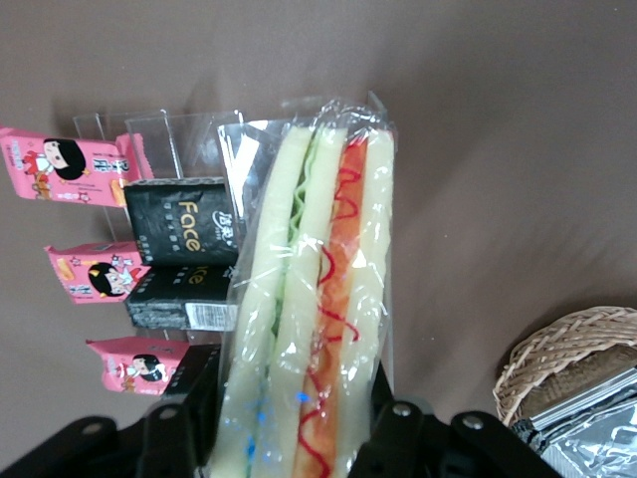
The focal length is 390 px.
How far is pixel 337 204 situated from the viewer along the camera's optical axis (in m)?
0.15

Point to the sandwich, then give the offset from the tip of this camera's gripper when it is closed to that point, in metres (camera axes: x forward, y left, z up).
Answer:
[318, 299], offset (-0.015, -0.008, 0.032)

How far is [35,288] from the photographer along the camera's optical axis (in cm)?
42.2

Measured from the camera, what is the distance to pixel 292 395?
0.12 metres

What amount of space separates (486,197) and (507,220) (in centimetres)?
2.9

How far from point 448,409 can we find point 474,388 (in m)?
0.04

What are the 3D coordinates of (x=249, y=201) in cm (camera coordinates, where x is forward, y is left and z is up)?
(19.4, 3.7, 1.9)

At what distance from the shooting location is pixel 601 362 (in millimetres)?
326

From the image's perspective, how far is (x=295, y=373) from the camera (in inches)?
5.04

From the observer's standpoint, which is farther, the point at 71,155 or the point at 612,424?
the point at 612,424

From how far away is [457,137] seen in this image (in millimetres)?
310

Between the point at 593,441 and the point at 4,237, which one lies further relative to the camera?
the point at 4,237

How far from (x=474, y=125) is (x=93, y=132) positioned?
32.6cm

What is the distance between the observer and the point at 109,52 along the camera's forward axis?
0.31 meters

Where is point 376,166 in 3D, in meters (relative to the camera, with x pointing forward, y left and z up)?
(0.160, -0.022, 0.030)

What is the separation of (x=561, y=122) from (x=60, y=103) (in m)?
0.42

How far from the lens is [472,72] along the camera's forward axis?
289mm

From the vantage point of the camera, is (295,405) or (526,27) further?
(526,27)
